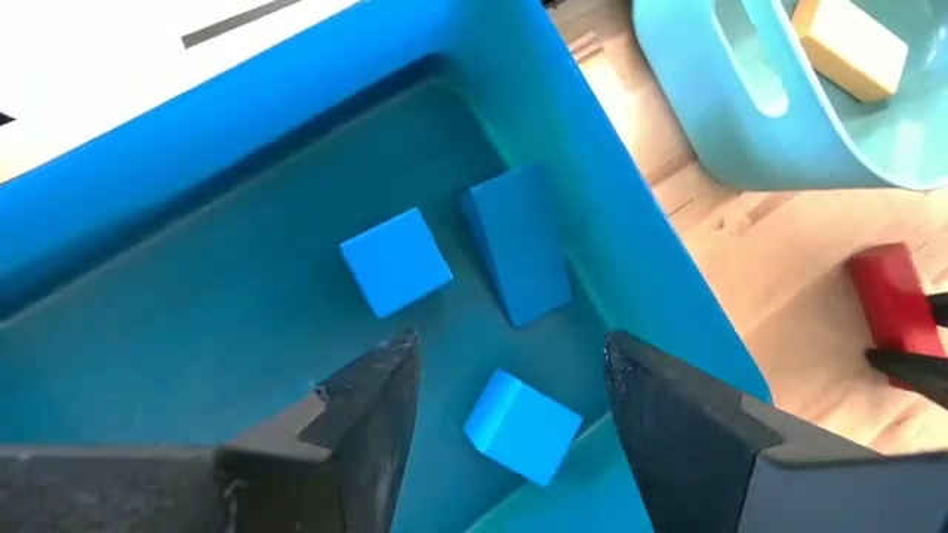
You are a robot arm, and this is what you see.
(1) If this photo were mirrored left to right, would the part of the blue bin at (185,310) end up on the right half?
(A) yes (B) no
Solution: (A)
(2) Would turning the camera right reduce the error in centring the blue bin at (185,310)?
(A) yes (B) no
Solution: (B)
